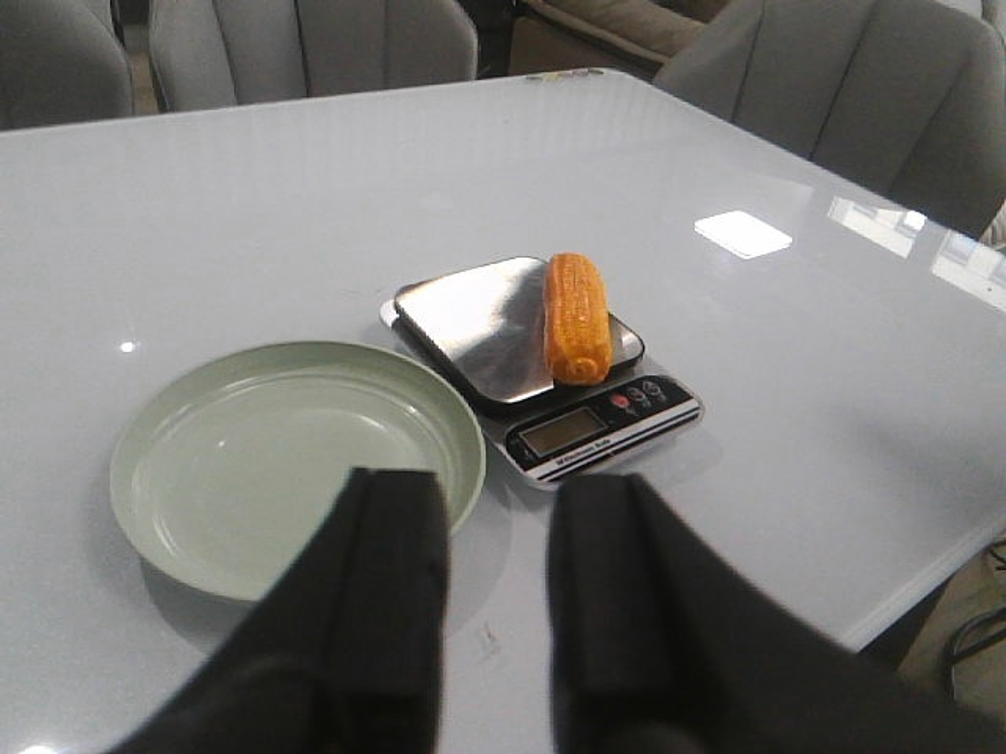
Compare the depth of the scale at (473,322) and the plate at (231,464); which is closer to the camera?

plate

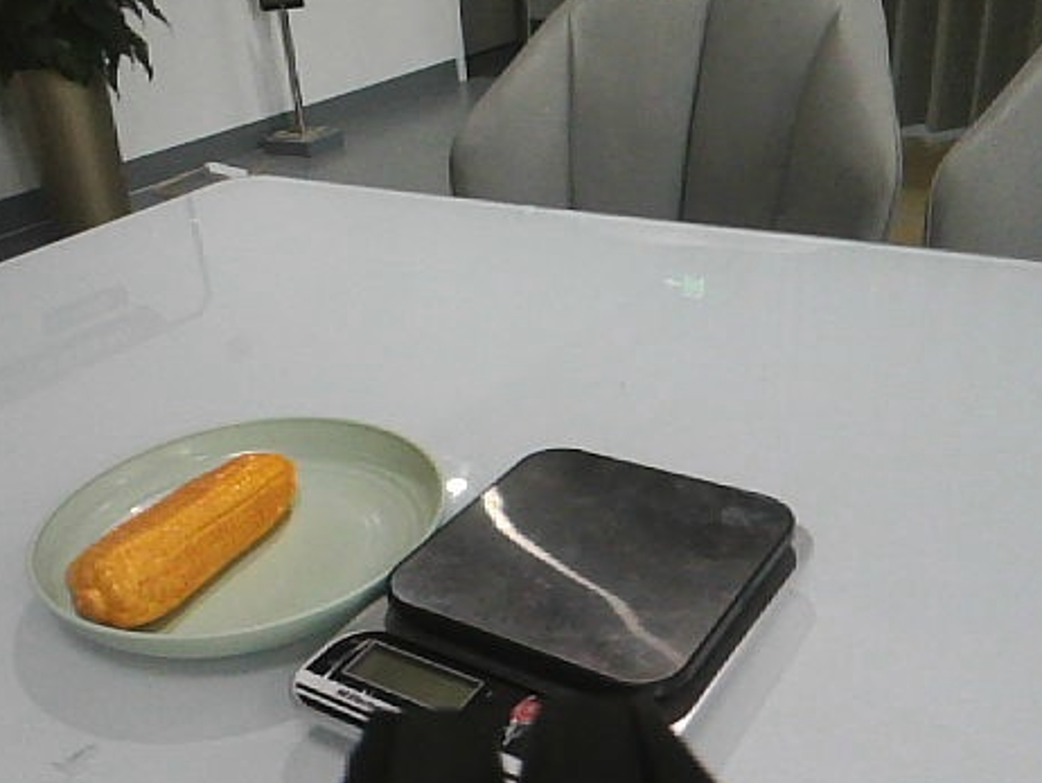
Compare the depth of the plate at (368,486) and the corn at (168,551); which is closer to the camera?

corn

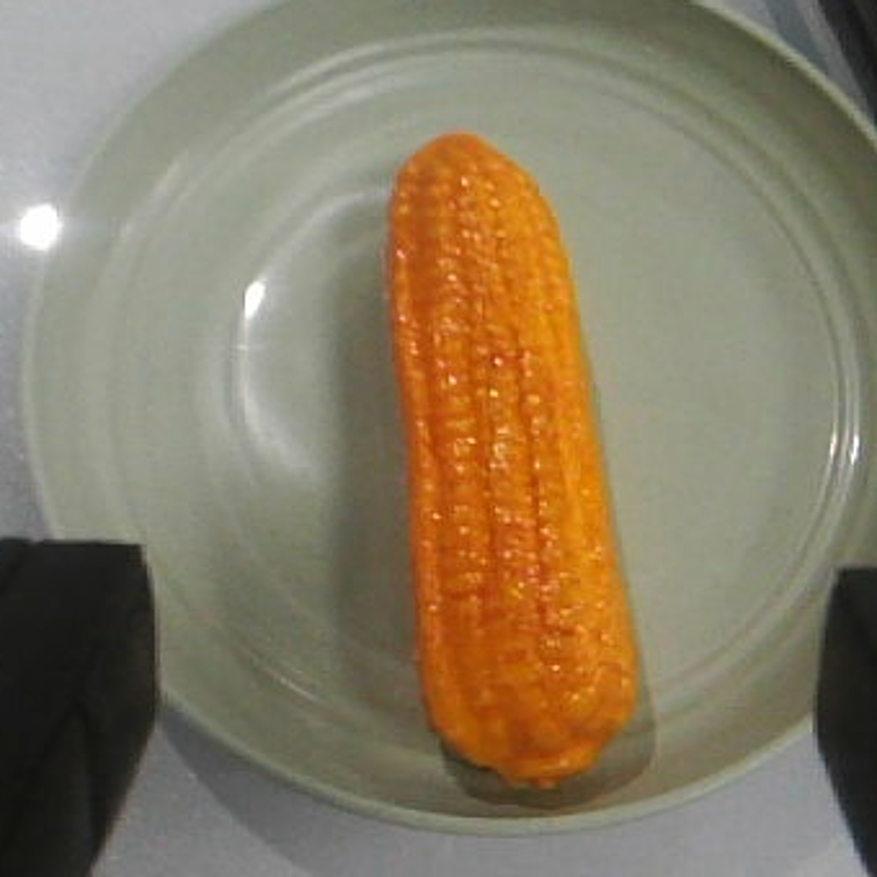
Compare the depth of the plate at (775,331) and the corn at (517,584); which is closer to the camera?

corn

